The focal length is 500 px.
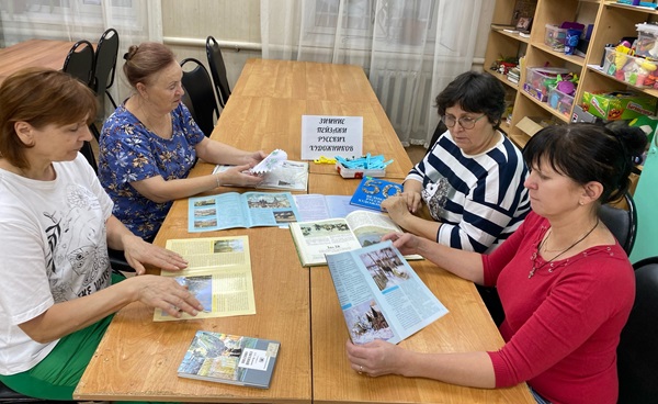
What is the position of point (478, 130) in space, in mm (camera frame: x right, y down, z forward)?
(463, -222, 1534)

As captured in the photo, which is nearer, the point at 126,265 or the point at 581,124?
the point at 581,124

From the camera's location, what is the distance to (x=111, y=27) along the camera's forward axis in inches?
144

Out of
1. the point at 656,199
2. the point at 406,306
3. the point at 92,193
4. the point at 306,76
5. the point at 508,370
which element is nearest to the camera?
the point at 508,370

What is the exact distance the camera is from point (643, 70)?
2285 mm

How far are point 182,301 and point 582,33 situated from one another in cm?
295

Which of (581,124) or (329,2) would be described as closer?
(581,124)

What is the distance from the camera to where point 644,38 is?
234 cm

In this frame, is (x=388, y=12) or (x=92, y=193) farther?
(x=388, y=12)

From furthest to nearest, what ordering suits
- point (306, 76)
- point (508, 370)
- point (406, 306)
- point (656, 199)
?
point (306, 76) → point (656, 199) → point (406, 306) → point (508, 370)

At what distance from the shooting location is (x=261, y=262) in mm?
1365

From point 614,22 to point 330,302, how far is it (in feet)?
7.87

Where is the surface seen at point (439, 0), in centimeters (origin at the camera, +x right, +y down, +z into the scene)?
(83, -151, 372)

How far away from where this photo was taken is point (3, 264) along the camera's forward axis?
1.03m

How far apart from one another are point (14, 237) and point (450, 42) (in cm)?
347

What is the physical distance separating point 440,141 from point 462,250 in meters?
0.51

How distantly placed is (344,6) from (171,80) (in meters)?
2.34

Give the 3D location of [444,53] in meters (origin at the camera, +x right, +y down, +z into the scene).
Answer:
(0.90, -1.16, 3.87)

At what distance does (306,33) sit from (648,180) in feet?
8.36

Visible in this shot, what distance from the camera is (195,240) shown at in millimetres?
1431

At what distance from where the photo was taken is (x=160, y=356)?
102 cm

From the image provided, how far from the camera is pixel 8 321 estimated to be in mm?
1094

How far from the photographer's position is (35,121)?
1127 mm
